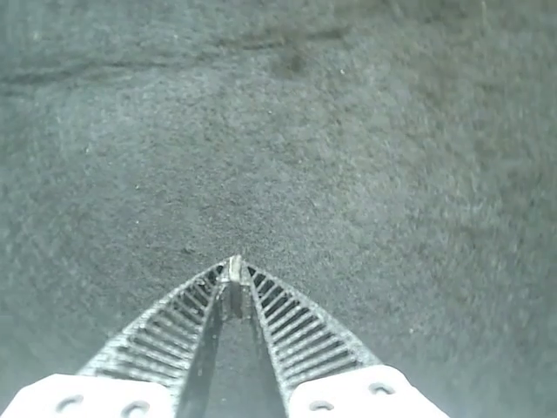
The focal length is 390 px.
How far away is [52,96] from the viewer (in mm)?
163

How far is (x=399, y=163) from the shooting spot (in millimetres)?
156

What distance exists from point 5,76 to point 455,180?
190 millimetres

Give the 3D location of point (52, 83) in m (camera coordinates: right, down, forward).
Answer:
(-0.094, -0.053, 0.164)

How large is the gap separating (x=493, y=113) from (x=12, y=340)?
20.5 cm

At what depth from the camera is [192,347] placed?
0.288ft

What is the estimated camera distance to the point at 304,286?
147 millimetres

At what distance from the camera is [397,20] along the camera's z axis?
16.9cm

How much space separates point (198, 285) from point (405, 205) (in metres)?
0.09

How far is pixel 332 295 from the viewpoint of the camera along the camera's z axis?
14.6 centimetres

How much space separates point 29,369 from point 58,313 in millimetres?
22

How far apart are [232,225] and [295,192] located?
2.8 cm

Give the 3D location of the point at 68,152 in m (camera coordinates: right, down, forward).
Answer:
(-0.084, -0.023, 0.158)

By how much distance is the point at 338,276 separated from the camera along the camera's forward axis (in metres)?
0.15

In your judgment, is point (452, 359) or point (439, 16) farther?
point (439, 16)

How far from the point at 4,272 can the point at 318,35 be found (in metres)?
0.16

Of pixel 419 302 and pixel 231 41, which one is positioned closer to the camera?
pixel 419 302

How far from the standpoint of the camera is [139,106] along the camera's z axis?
162mm

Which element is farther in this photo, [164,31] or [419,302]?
[164,31]

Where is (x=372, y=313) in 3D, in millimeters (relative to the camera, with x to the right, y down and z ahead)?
(35, 38, 145)

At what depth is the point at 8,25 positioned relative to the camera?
0.17m
